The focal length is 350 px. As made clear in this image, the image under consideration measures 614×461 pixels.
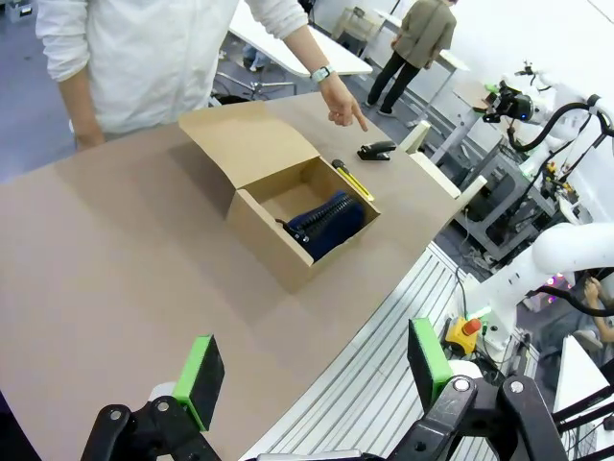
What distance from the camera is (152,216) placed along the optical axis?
56.5 cm

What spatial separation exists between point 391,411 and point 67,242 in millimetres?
708

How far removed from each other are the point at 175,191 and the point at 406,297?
0.635 metres

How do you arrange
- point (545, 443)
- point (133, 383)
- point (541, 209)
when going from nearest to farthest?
1. point (545, 443)
2. point (133, 383)
3. point (541, 209)

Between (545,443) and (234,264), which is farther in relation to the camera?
(234,264)

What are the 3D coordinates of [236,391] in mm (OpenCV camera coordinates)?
(-100, 221, 455)

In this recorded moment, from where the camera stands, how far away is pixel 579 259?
64.5cm

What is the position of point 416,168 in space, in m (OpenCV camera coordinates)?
(0.356, -0.217, 1.078)

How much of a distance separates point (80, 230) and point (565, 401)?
132.1 cm

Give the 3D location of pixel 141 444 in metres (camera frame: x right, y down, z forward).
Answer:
(-0.051, 0.064, 0.085)

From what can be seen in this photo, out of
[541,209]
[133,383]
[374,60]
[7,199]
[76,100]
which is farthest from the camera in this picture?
[374,60]

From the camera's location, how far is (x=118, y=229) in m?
0.522

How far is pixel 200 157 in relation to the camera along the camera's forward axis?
0.701 m

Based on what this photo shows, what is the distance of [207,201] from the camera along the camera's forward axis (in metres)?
0.639

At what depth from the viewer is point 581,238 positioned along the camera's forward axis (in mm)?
638

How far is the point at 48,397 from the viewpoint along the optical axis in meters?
0.328

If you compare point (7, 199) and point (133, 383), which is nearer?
point (133, 383)

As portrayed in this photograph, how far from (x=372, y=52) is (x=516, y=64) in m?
1.919

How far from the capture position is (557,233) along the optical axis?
696 millimetres

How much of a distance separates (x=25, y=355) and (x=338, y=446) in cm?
55.7

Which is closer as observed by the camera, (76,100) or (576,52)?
(76,100)

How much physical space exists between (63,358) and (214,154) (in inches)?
16.48

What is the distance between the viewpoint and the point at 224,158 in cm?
59.9
